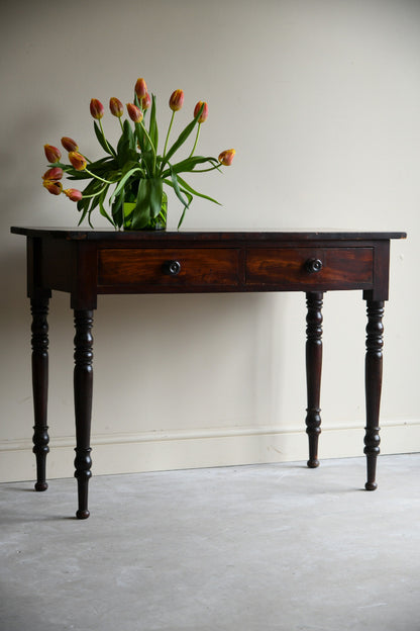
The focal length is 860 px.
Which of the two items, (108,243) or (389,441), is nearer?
(108,243)

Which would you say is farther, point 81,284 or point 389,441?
point 389,441

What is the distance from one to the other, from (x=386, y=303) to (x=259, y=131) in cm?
77

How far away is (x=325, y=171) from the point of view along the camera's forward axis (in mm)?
3000

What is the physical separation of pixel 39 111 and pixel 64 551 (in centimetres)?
136

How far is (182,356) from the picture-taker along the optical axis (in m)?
2.89

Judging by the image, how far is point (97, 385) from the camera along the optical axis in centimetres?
281

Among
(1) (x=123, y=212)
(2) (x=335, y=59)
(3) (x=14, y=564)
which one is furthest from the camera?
(2) (x=335, y=59)

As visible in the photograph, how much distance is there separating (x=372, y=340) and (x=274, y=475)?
0.57 m

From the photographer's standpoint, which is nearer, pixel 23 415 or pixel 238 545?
pixel 238 545

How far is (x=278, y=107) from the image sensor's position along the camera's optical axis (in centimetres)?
293

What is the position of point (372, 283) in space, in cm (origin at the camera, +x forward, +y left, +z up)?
(253, -48, 9)

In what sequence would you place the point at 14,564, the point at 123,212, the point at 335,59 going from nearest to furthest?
the point at 14,564 → the point at 123,212 → the point at 335,59

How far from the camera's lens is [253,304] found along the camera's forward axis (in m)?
2.96

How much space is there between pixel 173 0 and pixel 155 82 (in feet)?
0.90

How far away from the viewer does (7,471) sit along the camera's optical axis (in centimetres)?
271

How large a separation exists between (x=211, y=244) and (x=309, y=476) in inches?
35.6

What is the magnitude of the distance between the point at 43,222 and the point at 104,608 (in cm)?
134

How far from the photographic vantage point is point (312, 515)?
2.39 metres

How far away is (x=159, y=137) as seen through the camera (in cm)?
279

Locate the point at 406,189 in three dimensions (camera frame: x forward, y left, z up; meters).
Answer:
(3.09, -0.71, 0.45)

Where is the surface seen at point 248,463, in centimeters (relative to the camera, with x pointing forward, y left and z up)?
(295, -13, -51)

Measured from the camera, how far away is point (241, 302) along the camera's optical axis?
9.67ft
